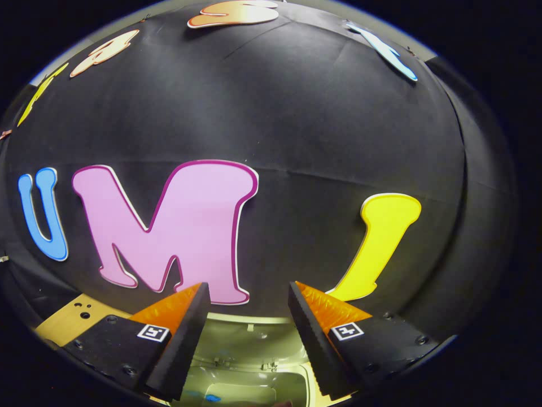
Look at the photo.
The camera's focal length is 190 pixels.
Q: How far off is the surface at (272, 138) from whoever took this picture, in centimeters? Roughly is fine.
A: That's 22 centimeters.
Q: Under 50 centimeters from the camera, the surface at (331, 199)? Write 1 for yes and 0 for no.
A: 1
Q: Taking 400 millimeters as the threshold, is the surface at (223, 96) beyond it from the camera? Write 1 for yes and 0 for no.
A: 0
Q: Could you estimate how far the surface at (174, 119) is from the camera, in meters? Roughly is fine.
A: It's about 0.20 meters away.
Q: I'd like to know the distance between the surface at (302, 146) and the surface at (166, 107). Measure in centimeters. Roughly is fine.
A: That's roughly 20 centimeters.
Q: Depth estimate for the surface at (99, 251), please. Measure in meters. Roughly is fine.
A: Looks like 0.23 meters.
